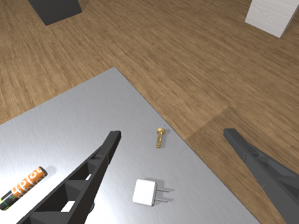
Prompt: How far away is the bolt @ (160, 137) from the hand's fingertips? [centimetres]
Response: Something like 13.1 centimetres.

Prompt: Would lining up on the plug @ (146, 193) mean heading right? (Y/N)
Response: N

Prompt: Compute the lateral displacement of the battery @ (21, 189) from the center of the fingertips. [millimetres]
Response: About 210 millimetres to the left.

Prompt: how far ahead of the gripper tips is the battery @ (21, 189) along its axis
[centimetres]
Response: 5.2 centimetres along the approach axis.

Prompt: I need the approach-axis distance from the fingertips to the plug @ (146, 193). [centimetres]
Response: About 4.4 centimetres.

